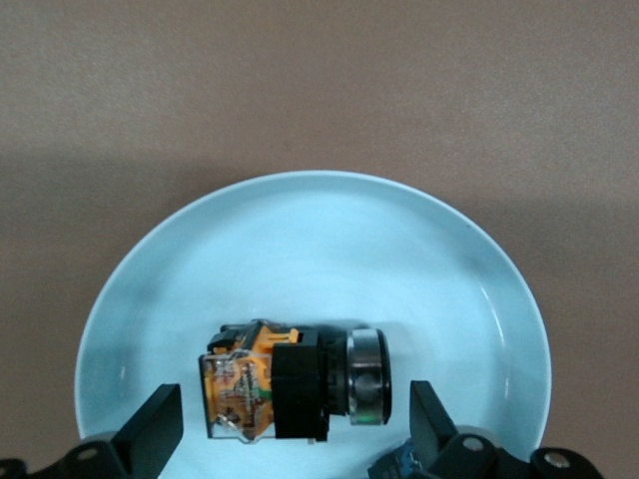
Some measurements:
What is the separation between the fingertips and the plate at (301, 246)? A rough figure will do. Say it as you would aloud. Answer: Sixty-two millimetres.
